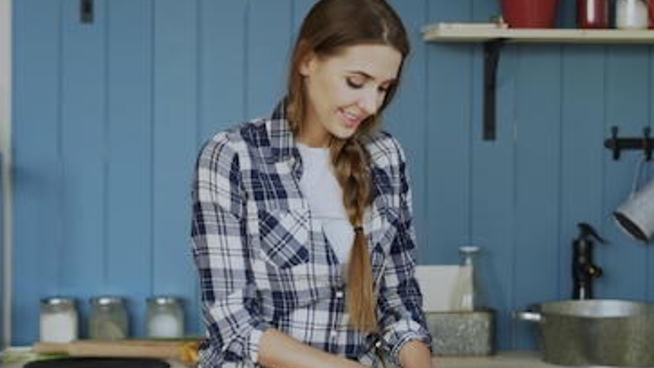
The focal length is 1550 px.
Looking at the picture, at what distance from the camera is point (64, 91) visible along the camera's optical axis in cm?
421

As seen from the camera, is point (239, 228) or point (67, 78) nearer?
point (239, 228)

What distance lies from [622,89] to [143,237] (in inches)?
55.3

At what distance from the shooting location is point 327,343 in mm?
2740

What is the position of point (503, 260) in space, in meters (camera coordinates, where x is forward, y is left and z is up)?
(4.36, -0.49, -0.21)

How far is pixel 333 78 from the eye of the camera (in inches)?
104

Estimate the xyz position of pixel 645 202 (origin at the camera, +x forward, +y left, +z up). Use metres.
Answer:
(4.29, -0.88, -0.05)

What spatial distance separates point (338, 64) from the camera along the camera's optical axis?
104 inches

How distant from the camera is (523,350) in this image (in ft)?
14.2

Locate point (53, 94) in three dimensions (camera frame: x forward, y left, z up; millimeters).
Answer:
(4203, 745, 244)

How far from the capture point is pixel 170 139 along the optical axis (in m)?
4.24

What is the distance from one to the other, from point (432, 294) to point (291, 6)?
0.88m

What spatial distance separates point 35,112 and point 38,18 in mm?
255

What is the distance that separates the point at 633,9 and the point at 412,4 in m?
0.59

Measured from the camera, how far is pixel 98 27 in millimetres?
4214

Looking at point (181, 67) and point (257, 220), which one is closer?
point (257, 220)

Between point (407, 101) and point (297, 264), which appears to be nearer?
point (297, 264)

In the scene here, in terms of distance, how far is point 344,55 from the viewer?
2641 millimetres

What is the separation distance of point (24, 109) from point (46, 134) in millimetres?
90

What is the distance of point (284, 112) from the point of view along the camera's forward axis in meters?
2.76

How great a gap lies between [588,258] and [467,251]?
0.34 m
